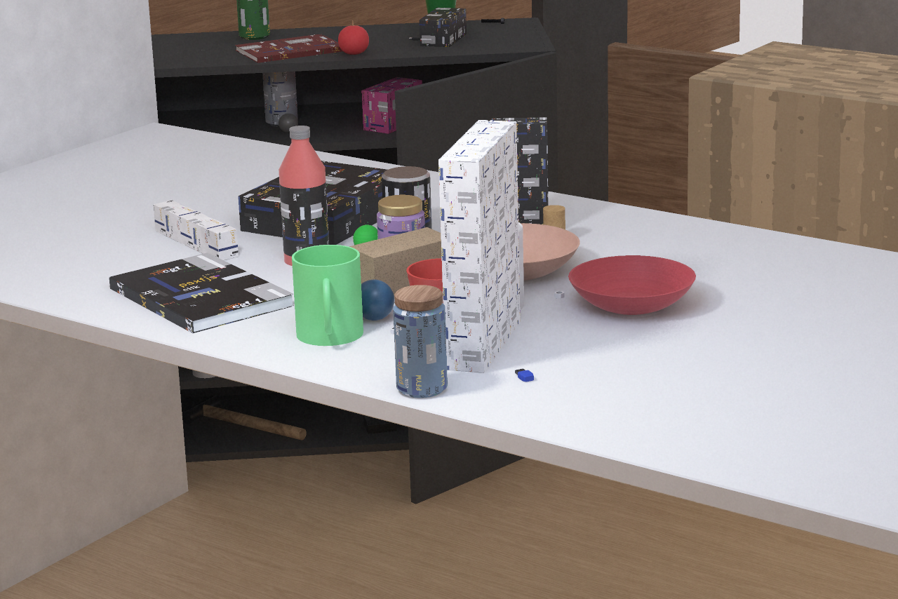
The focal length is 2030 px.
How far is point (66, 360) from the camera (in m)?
3.762
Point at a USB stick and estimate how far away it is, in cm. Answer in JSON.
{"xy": [525, 374], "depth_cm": 257.3}
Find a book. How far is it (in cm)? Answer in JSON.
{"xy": [200, 292], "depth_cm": 287.3}
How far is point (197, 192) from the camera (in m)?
3.400
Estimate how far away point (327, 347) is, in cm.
270.8
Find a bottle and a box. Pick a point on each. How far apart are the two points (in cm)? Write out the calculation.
Bottle: pixel (302, 196), depth ≈ 298.4 cm
Box: pixel (196, 230), depth ≈ 309.4 cm
Gap across the image ≈ 17.7 cm
Depth gap = 309.4 − 298.4 = 11.0 cm
Total distance = √(gap across the image² + depth gap²) = √(17.7² + 11.0²) = 20.8 cm
